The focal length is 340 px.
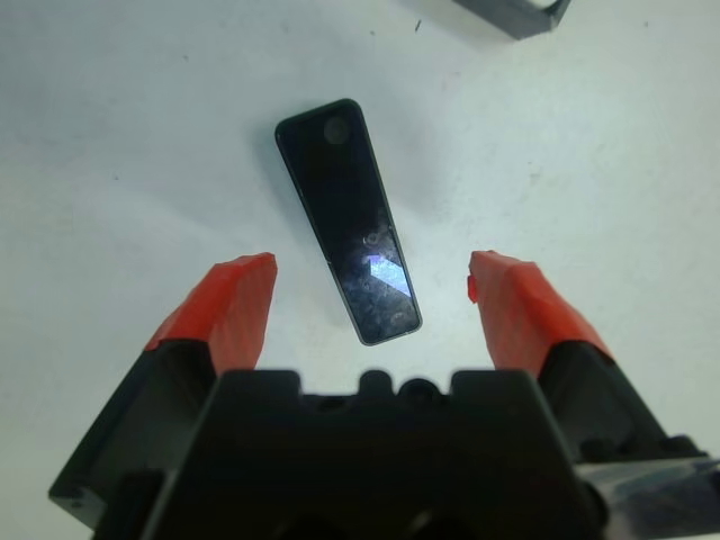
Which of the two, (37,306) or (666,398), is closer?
(37,306)

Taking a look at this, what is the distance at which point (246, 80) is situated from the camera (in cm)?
10.5

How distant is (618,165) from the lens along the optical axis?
133 millimetres

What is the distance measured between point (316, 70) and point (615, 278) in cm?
15.8

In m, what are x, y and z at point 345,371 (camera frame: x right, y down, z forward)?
(-0.012, 0.040, 0.167)

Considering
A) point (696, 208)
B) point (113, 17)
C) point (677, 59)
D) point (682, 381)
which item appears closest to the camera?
point (113, 17)

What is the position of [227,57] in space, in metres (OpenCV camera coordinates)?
(-0.044, -0.071, 0.102)

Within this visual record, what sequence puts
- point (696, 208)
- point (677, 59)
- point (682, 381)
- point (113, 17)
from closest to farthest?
point (113, 17) < point (677, 59) < point (696, 208) < point (682, 381)

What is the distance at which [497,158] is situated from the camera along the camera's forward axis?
0.126m

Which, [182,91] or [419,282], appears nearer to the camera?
[182,91]

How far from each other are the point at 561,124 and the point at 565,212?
0.035 m

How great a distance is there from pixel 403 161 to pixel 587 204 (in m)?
0.081

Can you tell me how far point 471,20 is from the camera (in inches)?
4.13

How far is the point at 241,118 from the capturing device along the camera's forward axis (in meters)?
0.110

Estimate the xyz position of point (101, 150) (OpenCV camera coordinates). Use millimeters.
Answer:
(-88, -46, 109)

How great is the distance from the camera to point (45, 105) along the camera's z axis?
101 mm

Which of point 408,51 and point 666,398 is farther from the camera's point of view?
point 666,398

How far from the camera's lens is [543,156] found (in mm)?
128

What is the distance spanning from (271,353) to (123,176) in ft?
0.292

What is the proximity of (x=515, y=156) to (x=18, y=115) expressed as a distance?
168 mm

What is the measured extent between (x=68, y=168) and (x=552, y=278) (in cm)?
19.4

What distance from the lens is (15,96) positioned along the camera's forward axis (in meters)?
0.098

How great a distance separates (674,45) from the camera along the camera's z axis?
115mm
